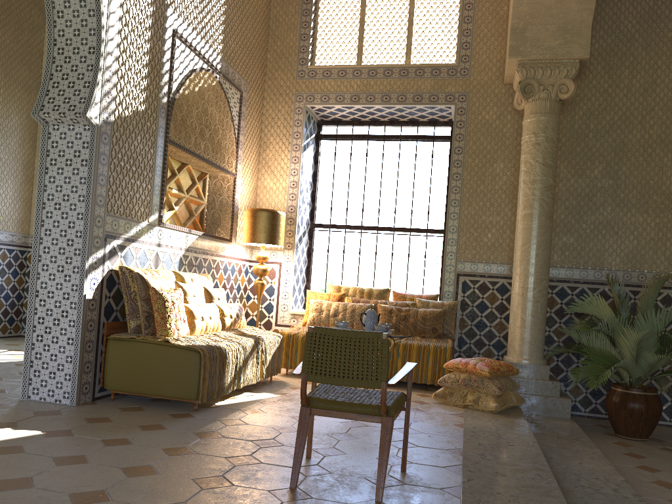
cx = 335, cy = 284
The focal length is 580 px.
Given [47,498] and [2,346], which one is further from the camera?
[2,346]

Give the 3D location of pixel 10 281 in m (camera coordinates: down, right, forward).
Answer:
(-0.07, -6.73, 11.99)

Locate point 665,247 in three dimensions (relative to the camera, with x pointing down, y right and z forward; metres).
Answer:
(-0.61, 5.48, 9.67)

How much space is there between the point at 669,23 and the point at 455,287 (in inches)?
223

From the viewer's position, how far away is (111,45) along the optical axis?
6589mm

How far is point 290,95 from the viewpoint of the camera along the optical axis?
11.2 m

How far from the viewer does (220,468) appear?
4.62 m

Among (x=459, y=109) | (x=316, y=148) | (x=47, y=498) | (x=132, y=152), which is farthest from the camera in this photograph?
(x=316, y=148)

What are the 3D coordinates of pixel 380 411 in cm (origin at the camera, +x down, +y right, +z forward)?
(95, 33, 437)

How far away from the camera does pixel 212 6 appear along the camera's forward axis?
8.95 metres

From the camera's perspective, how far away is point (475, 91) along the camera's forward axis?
10425 millimetres

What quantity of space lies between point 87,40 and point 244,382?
4456mm

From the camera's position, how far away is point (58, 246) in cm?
648

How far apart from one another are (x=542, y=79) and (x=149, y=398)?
7552 millimetres

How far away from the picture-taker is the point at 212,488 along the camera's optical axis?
4.18m

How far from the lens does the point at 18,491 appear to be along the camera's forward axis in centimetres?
386

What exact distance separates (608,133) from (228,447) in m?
8.36

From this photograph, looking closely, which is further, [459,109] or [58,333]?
[459,109]

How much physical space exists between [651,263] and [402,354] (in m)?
4.48

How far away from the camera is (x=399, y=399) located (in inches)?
184

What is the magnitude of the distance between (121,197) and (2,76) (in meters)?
6.72

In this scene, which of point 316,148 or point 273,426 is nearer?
point 273,426

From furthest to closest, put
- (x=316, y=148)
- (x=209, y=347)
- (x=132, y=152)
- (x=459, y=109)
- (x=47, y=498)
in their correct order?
1. (x=316, y=148)
2. (x=459, y=109)
3. (x=132, y=152)
4. (x=209, y=347)
5. (x=47, y=498)
